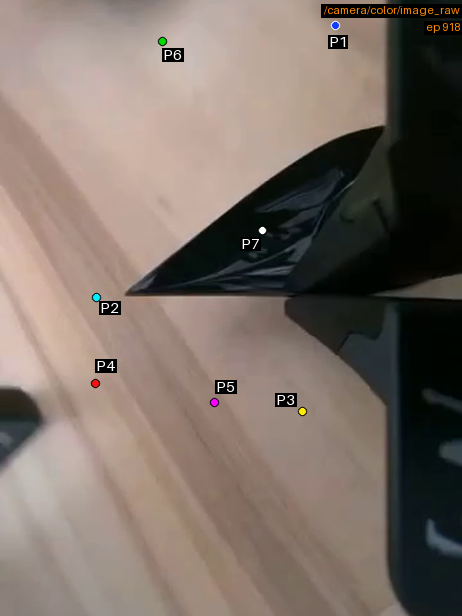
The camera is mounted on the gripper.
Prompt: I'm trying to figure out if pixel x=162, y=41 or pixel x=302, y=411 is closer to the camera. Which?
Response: pixel x=302, y=411

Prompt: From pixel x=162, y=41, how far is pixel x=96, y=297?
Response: Looks like 11.2 cm.

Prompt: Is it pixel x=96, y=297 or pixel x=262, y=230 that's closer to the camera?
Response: Closer: pixel x=262, y=230

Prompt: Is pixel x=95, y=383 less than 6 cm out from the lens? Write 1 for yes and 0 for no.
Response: 0

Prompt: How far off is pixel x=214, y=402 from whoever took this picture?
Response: 13.2 cm.

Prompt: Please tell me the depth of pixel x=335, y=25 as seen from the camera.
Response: It's 15.1 cm away.

